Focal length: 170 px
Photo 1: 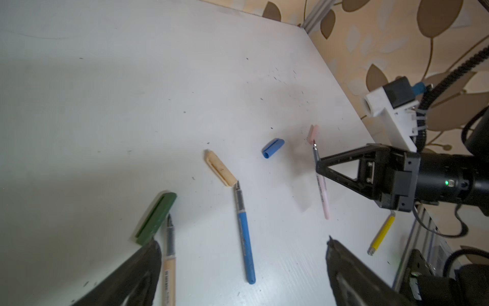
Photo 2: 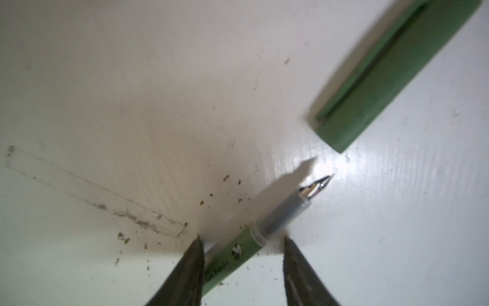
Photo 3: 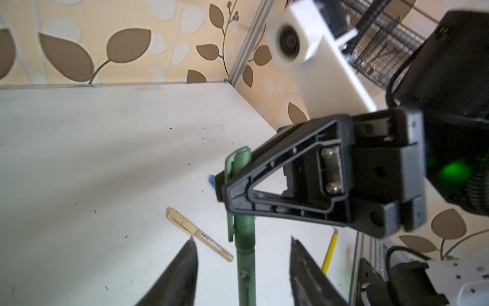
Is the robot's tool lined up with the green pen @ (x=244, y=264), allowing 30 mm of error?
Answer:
Yep.
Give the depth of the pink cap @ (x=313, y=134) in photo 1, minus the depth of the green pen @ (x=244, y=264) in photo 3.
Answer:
305 mm.
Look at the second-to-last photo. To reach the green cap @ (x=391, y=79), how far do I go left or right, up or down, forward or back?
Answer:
Right 51 mm, up 83 mm, back 0 mm.
